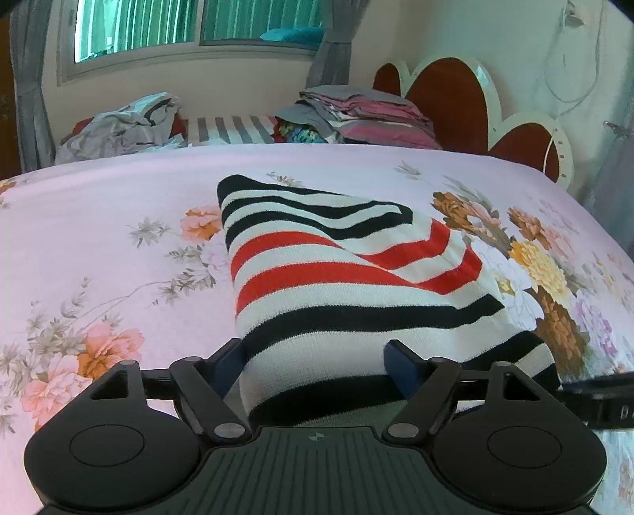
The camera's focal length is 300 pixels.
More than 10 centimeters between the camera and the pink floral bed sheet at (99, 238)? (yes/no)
Yes

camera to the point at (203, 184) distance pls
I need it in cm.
34.8 centimeters

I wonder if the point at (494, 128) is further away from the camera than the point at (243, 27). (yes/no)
No

